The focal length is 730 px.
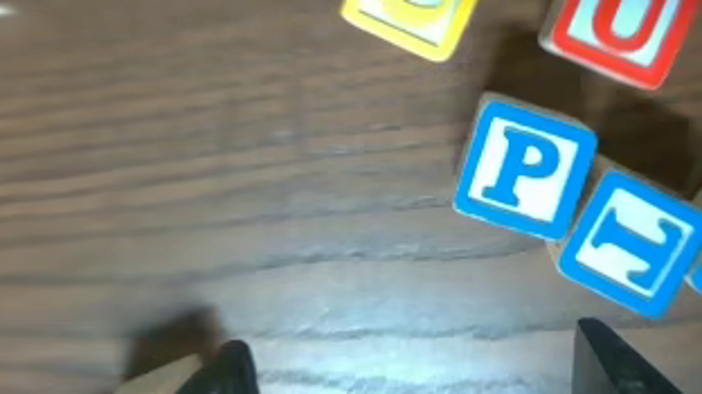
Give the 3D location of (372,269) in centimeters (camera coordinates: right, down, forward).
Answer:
(0.7, 2.2, 22.7)

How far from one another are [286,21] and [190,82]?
0.116 ft

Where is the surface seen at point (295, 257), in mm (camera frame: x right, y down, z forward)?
(-17, 18, 230)

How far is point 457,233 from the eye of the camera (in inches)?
8.70

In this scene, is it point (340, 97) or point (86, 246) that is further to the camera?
point (86, 246)

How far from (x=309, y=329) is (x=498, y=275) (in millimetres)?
61

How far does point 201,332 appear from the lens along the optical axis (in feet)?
0.788

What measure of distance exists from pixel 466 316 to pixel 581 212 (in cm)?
5.7

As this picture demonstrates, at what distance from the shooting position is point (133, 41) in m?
0.223

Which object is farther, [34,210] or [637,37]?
[34,210]

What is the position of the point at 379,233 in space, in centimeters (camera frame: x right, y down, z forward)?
(0.9, 1.1, 22.5)

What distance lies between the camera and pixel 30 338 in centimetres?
24.9

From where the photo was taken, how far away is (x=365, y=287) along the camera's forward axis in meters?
0.229

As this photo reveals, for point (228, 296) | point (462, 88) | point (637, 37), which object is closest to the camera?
point (637, 37)

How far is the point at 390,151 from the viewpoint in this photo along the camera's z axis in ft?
0.718

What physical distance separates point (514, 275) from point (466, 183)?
1.89 inches

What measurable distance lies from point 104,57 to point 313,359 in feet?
0.373

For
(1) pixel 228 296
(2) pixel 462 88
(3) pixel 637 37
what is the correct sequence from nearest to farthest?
(3) pixel 637 37 < (2) pixel 462 88 < (1) pixel 228 296

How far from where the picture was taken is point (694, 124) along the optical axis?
0.204 metres

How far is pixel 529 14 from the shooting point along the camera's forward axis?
8.03 inches

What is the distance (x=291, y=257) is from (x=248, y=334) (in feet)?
0.095

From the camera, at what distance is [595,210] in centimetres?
18.3

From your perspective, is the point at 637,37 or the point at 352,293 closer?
the point at 637,37
